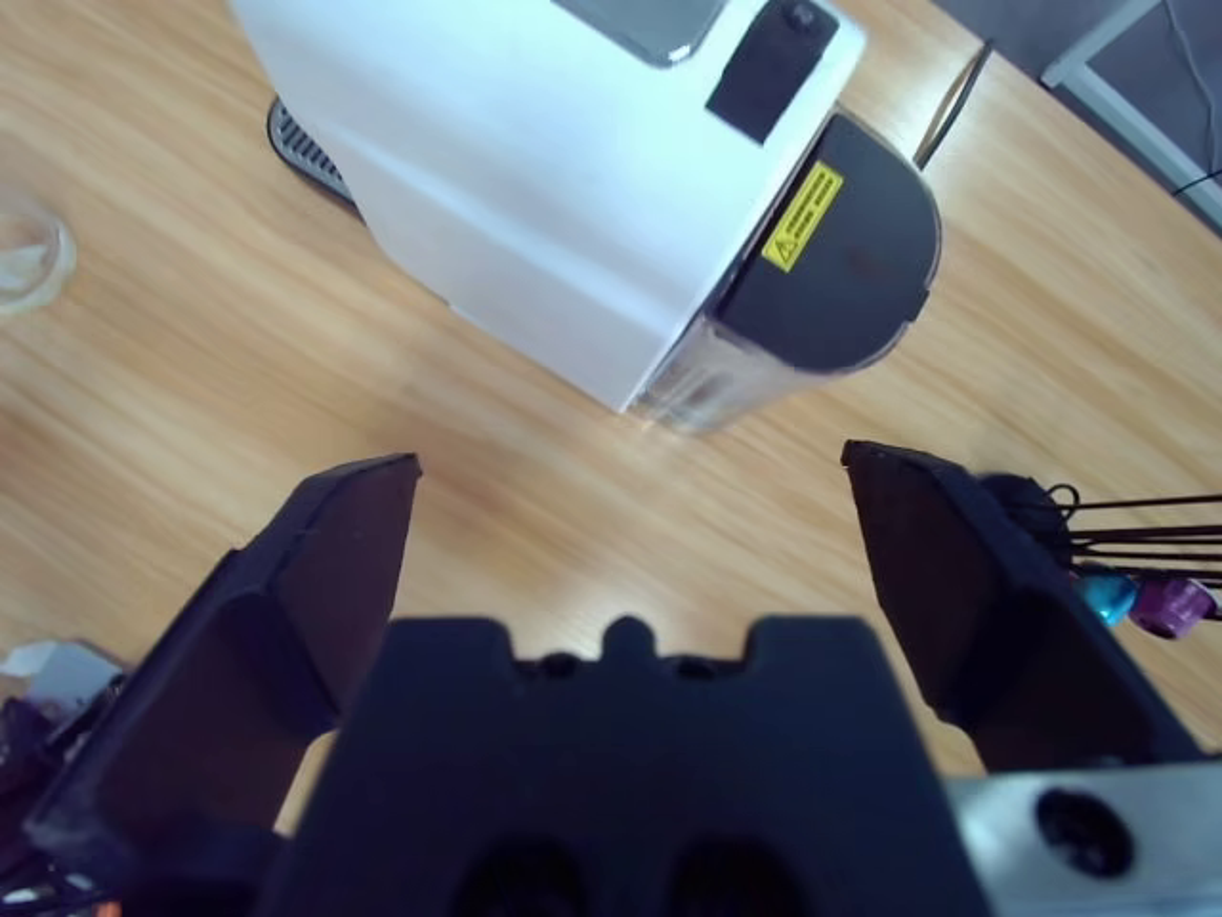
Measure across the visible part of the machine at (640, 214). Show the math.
Physical span ≈ 27.1 cm
Opposite edges: (359, 214), (936, 214)
Apparent span = 936 - 359 = 577 px
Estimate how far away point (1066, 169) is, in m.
0.445
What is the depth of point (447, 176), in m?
0.212
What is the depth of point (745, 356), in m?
0.214
